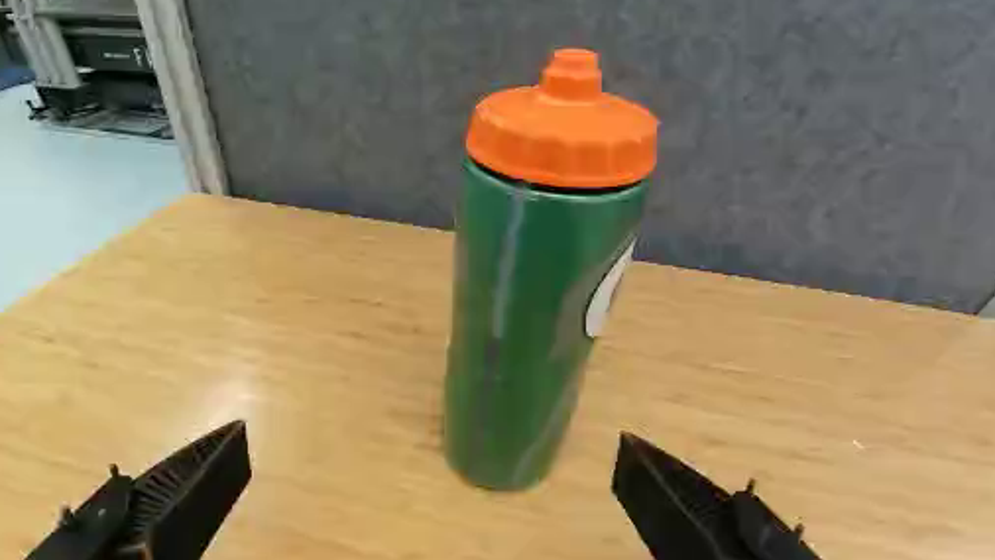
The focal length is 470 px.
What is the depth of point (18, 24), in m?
2.26
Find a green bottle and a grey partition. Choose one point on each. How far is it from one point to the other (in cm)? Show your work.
Green bottle: at (529, 315), depth ≈ 19.0 cm
Grey partition: at (728, 59), depth ≈ 37.8 cm
Difference in the image plane ≈ 29.6 cm
Depth difference = 37.8 − 19.0 = 18.8 cm
Straight-line distance = √(difference in the image plane² + depth difference²) = √(29.6² + 18.8²) = 35.1 cm
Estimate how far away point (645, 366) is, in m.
0.36
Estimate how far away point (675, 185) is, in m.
0.45
